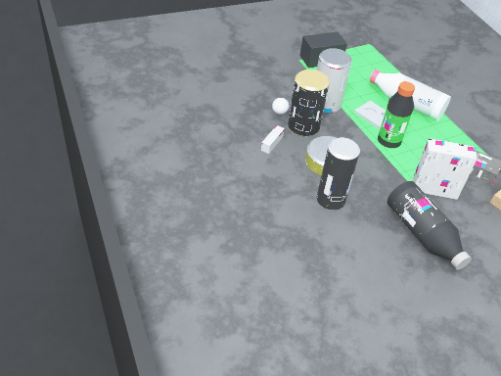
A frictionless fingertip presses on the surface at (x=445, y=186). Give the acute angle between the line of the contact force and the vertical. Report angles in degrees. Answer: Approx. 90°
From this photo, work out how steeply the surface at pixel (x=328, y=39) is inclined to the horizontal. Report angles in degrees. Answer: Approx. 0°
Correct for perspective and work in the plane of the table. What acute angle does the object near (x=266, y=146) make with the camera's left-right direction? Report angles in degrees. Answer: Approx. 60°
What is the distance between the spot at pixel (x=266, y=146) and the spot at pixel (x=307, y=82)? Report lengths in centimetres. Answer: Approx. 14 cm
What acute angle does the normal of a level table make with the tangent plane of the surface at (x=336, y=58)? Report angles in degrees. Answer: Approx. 90°
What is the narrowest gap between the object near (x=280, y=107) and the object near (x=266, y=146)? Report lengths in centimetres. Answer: Approx. 5 cm
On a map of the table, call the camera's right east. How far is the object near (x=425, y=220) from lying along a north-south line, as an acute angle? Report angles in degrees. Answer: Approx. 32°
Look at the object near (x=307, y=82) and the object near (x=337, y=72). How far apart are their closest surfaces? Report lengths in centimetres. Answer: Approx. 3 cm
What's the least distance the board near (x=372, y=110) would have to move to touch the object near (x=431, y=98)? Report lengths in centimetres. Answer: Approx. 3 cm
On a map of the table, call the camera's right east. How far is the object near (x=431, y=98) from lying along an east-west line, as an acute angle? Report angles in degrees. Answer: Approx. 37°
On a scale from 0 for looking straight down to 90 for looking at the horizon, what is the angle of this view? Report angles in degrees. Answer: Approx. 44°
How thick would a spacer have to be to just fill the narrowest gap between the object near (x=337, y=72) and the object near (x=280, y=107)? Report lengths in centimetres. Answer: Approx. 6 cm
